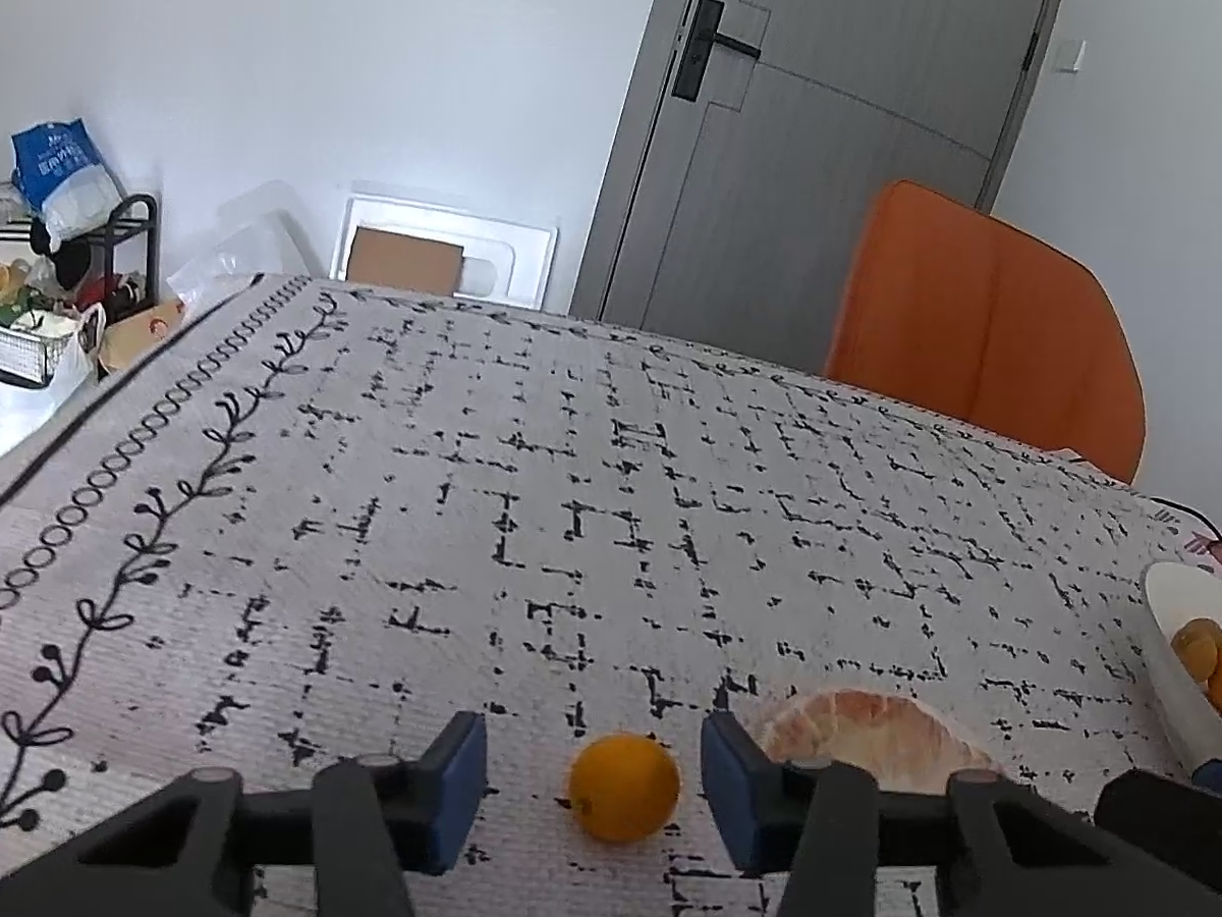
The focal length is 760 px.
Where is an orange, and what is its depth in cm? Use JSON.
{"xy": [624, 776], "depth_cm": 15.7}
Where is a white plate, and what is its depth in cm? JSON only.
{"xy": [1178, 592], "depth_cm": 29.8}
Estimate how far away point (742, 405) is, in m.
0.40
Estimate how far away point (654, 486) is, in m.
0.30
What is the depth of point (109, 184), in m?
1.28
